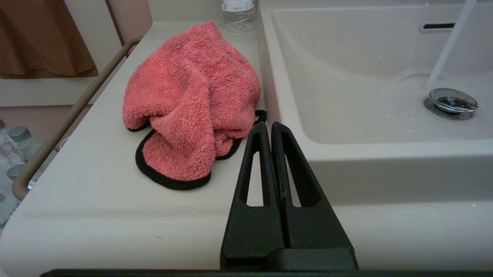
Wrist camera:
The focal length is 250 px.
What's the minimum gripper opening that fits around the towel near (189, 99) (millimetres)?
143
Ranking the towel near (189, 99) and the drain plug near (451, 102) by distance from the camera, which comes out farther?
drain plug
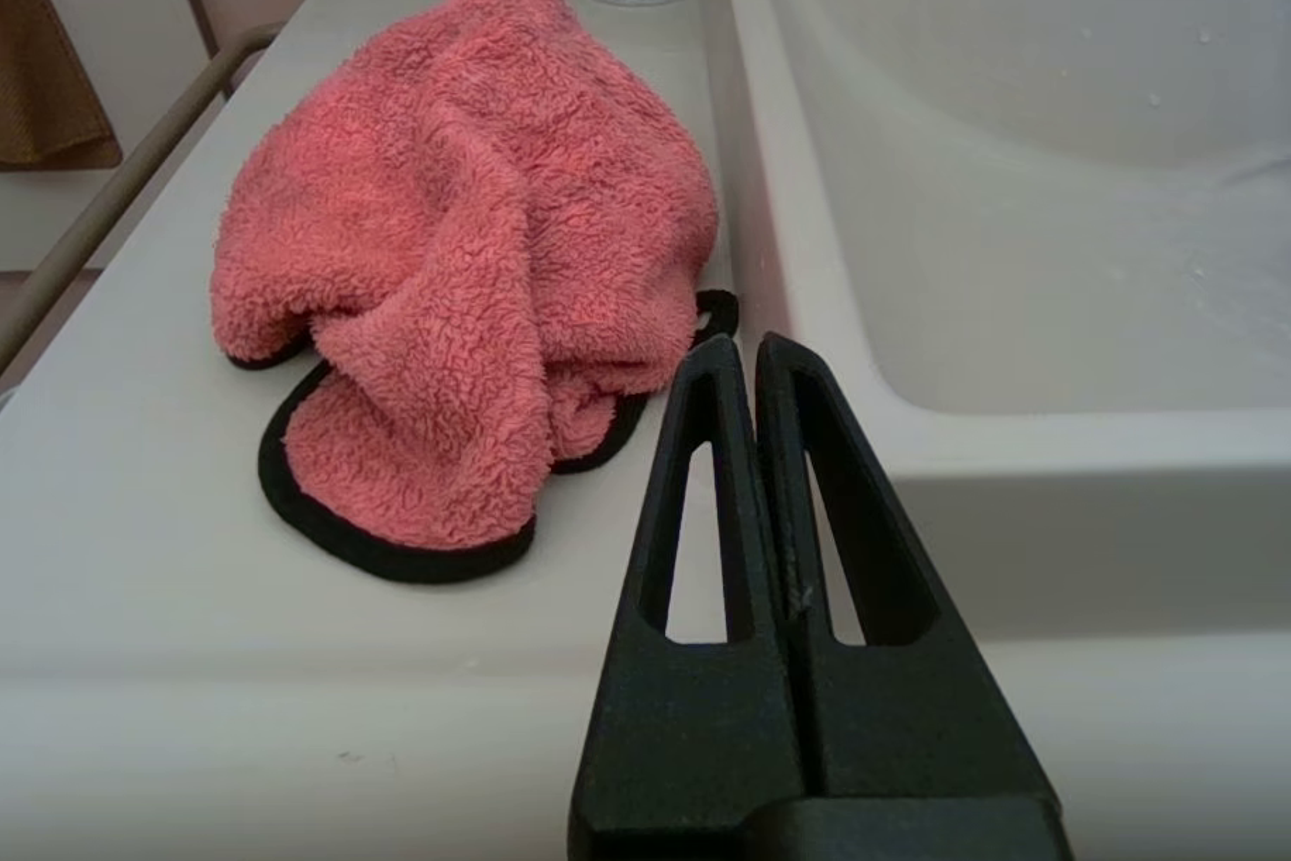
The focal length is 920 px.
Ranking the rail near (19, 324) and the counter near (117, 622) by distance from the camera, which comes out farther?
rail
